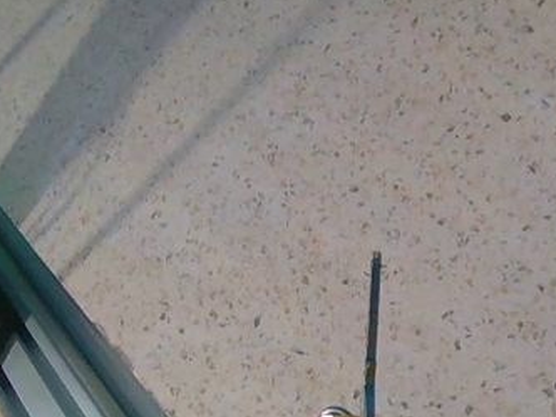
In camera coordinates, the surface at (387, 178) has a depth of 0.270 m.
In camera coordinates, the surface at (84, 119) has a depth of 0.439 m.
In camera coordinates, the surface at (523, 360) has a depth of 0.212 m.
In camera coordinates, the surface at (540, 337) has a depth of 0.210 m.
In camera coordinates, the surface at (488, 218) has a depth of 0.235 m.
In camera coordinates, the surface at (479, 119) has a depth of 0.248 m.
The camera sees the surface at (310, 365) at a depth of 0.269 m.
